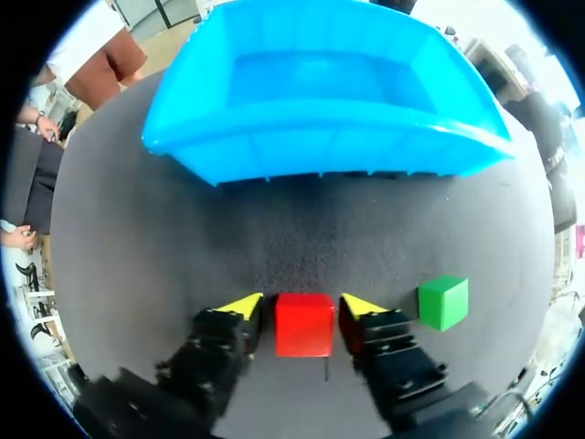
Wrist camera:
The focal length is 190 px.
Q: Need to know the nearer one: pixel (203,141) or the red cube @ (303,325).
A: Pixel (203,141), by the look of it.
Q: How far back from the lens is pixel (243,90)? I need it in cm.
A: Looks like 12.5 cm.
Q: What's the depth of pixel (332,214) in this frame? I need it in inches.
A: 4.8 in.
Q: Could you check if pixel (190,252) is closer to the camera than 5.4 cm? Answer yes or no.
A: No.
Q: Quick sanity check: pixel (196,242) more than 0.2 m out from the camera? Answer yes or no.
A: No.
